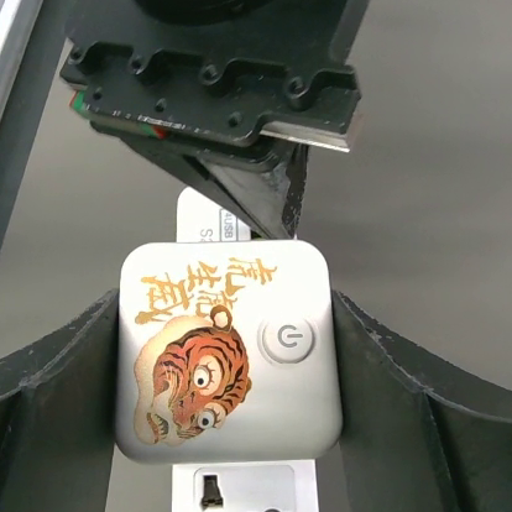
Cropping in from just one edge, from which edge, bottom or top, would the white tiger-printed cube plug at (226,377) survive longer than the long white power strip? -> Bottom
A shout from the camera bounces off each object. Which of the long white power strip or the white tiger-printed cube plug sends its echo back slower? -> The long white power strip
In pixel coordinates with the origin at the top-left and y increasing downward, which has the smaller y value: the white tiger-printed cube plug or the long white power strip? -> The white tiger-printed cube plug
